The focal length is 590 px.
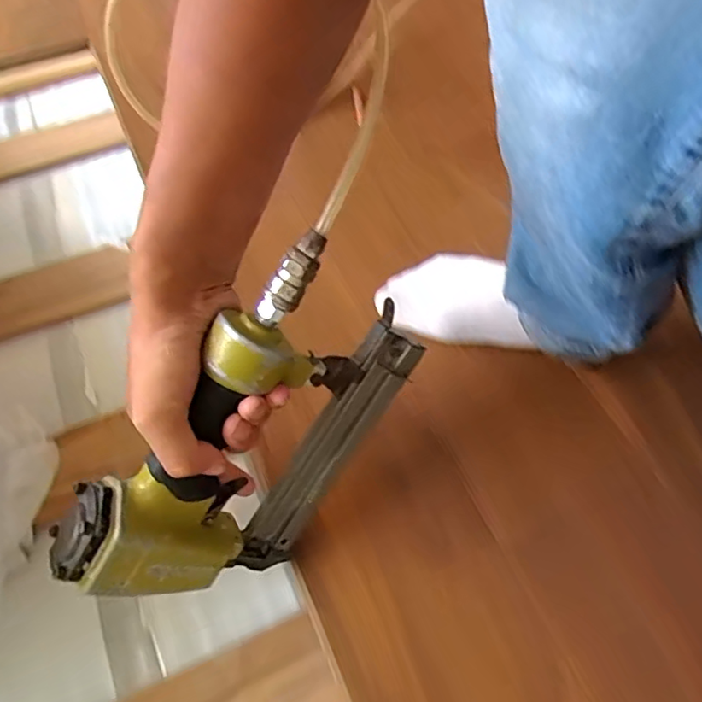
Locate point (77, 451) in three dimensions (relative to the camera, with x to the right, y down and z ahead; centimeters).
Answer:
(-24.4, 8.9, 52.8)

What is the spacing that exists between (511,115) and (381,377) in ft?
0.61

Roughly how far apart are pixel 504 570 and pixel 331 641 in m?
0.14

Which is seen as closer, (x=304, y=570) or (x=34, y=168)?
(x=304, y=570)

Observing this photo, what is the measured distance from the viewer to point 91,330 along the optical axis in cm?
61.5

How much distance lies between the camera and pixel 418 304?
56.5 cm

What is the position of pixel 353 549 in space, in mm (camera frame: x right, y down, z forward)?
(2, 159, 476)

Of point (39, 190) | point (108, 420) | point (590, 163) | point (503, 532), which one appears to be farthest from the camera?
point (39, 190)

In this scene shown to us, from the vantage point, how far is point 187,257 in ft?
1.10

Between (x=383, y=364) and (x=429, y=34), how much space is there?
2.111 feet

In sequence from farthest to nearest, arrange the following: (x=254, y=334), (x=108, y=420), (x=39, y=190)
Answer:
(x=39, y=190) → (x=108, y=420) → (x=254, y=334)

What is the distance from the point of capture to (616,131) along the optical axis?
0.816 ft

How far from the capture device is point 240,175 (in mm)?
338

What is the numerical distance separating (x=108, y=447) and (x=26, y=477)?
0.12 metres

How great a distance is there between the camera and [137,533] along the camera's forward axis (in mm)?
360

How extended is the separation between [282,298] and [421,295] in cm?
24.8

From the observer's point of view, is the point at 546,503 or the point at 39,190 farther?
the point at 39,190

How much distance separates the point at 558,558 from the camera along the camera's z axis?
0.46 m

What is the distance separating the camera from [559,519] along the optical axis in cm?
47.1

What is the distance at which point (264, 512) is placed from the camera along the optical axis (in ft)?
1.44

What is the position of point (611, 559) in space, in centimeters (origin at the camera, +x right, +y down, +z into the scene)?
(19.9, 16.0, 45.4)

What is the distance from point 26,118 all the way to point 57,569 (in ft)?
2.36
